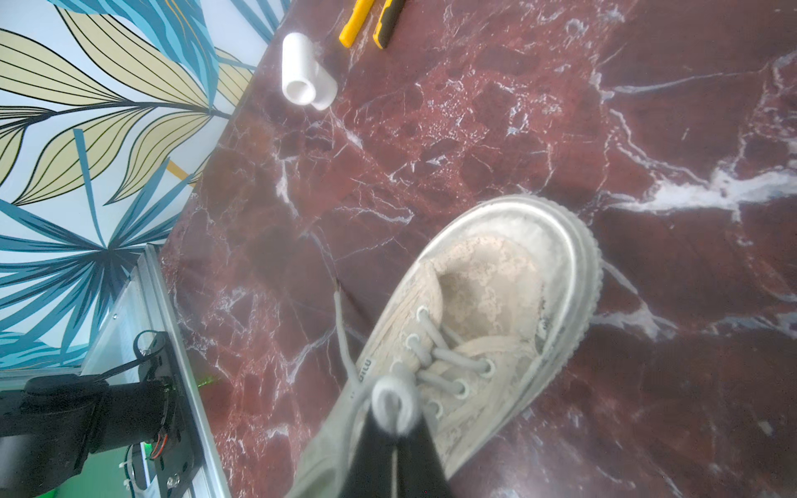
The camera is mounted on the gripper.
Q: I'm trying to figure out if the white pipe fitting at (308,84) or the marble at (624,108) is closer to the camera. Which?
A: The marble
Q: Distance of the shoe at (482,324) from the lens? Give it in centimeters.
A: 15.5 centimeters
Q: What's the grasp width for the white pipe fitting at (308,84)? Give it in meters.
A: 0.047 meters
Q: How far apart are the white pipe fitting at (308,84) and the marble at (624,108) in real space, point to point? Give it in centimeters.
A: 26.9 centimeters
